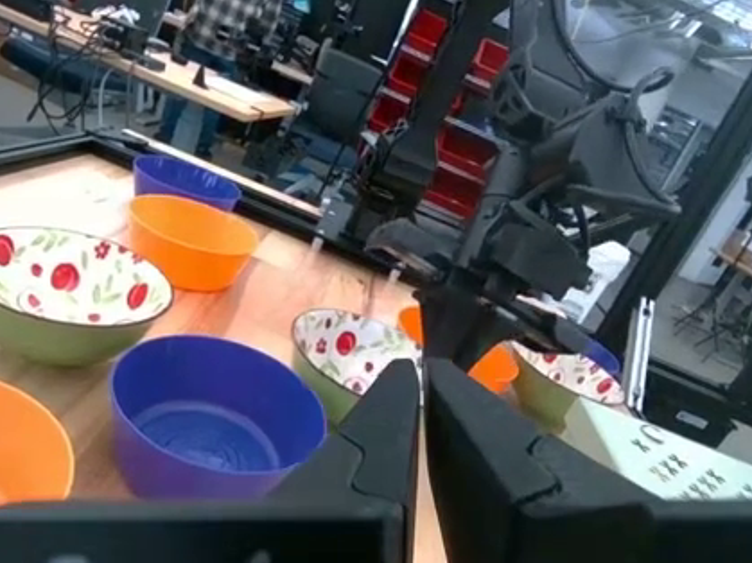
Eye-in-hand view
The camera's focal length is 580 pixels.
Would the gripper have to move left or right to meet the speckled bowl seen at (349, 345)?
left
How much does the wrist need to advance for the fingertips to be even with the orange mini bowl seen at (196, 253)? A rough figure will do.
37 centimeters
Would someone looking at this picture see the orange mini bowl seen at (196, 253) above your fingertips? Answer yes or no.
yes
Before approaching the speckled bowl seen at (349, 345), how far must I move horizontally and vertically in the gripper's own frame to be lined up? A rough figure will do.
left: 3 centimeters, down: 15 centimeters
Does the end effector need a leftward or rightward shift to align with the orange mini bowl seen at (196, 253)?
left
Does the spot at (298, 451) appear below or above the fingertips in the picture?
below
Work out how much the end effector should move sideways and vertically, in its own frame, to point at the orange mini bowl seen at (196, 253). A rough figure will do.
left: 16 centimeters, down: 8 centimeters
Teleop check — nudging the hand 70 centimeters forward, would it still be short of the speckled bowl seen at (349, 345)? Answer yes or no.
no
